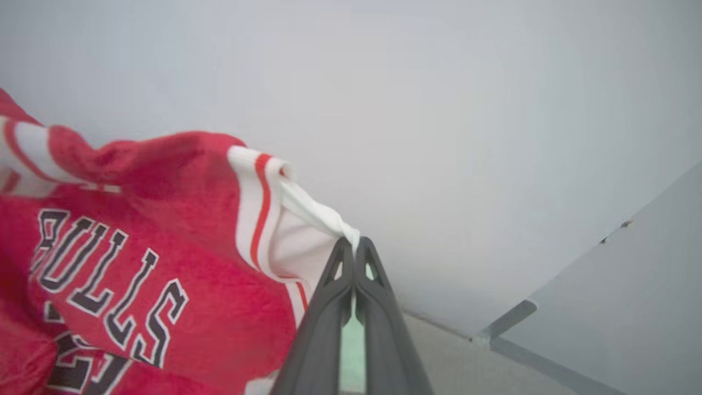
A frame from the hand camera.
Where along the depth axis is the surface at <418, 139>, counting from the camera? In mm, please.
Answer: About 309 millimeters from the camera.
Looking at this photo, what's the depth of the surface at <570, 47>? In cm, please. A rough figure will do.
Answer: 22 centimeters, roughly.
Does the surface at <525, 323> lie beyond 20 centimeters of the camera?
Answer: yes
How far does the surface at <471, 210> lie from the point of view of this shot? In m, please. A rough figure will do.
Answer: 0.34 meters.
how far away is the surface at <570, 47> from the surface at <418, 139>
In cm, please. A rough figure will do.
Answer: Looks like 15 centimeters.
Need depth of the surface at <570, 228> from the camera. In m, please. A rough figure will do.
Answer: The camera is 0.31 meters from the surface at <570, 228>.
